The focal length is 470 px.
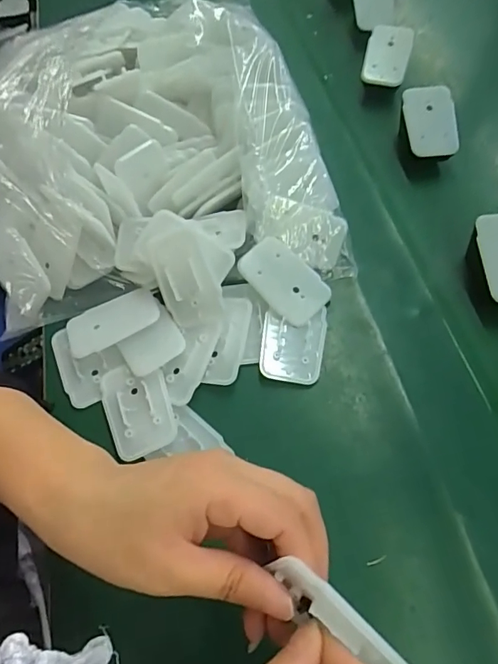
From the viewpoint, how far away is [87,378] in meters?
0.341

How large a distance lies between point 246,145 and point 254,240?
0.070 metres

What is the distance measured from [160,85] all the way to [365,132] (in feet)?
0.681

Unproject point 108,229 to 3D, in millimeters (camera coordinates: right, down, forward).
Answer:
(-107, -78, 359)

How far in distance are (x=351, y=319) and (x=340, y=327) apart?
0.035 feet

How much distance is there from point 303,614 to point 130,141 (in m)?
0.352

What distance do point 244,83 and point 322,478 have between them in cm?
29.5

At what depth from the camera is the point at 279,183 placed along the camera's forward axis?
1.169ft

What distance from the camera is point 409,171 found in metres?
0.415

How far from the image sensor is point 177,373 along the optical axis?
1.091ft

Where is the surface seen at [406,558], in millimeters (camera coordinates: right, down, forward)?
(91, 131, 273)

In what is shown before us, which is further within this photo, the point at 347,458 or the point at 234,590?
the point at 347,458

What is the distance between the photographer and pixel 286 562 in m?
0.193

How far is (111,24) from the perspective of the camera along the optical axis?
0.402 metres

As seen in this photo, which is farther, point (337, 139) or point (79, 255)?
point (337, 139)

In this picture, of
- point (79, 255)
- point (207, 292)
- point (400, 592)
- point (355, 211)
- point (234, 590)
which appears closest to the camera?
point (234, 590)

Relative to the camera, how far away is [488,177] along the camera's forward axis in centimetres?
40.9

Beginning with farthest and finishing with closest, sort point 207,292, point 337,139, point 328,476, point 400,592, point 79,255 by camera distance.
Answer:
point 337,139 > point 79,255 > point 207,292 > point 328,476 > point 400,592

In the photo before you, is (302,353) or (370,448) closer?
(370,448)

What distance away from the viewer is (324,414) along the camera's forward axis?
321 mm

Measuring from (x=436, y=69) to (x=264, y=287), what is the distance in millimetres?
329

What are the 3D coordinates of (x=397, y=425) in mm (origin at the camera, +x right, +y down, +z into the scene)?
(97, 61, 309)

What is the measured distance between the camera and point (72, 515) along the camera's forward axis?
0.202m
